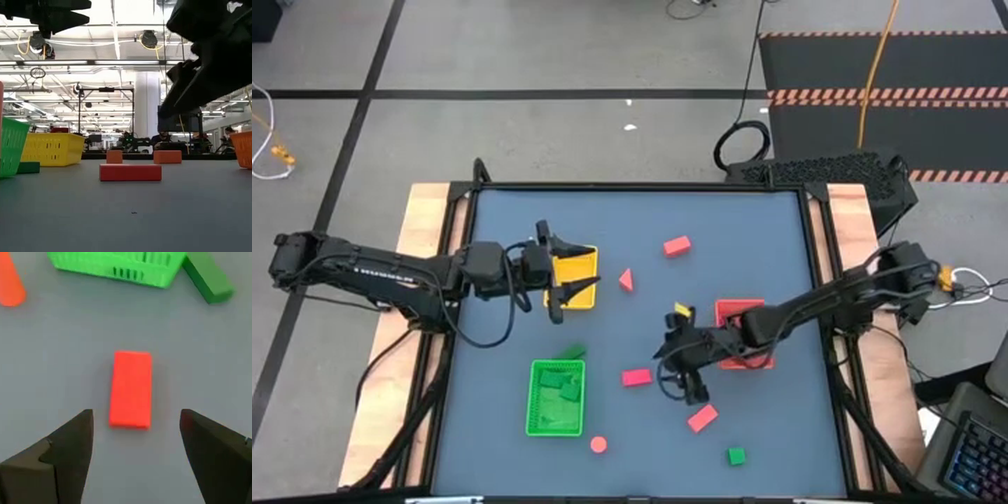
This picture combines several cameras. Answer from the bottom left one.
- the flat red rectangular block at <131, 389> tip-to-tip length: 2.4 inches
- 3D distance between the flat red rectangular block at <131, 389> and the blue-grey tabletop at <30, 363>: 3.7 inches
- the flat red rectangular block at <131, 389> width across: 1.2 inches
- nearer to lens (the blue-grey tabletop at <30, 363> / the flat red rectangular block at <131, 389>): the flat red rectangular block
